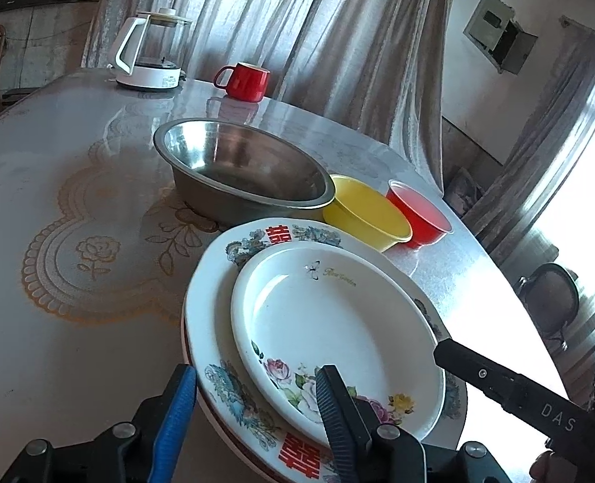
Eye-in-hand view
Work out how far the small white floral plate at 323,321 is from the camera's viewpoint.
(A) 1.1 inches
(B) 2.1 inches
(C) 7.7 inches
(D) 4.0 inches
C
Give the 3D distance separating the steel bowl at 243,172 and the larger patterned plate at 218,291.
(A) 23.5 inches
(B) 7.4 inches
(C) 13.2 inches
B
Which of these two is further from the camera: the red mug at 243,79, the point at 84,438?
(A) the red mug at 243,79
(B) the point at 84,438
A
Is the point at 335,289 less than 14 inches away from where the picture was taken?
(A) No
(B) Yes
B
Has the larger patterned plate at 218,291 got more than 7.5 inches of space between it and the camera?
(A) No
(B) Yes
A
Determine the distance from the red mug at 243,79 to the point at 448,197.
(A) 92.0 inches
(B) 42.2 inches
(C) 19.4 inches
A
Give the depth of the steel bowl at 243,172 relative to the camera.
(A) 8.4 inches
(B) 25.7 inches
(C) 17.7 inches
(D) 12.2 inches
D
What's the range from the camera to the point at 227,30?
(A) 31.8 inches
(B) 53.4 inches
B
